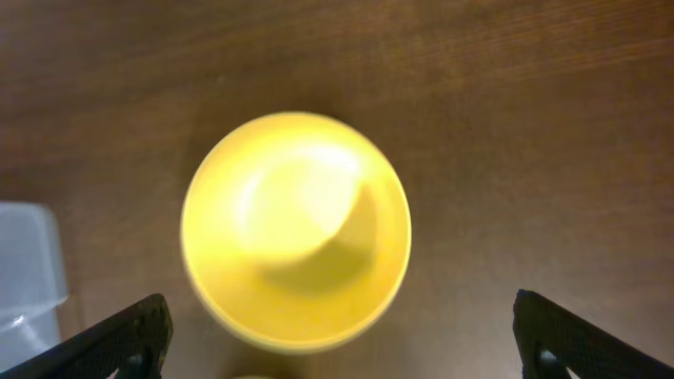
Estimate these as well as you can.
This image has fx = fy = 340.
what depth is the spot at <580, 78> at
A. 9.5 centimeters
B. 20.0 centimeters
B. 20.0 centimeters
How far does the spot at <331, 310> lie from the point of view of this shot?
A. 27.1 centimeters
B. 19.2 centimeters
B. 19.2 centimeters
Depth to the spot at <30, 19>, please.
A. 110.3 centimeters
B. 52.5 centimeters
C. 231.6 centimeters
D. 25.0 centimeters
D. 25.0 centimeters
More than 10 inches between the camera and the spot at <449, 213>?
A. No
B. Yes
A. No
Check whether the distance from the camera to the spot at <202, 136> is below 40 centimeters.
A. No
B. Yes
B. Yes
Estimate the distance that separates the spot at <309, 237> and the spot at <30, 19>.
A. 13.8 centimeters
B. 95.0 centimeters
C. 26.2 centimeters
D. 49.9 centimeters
C. 26.2 centimeters
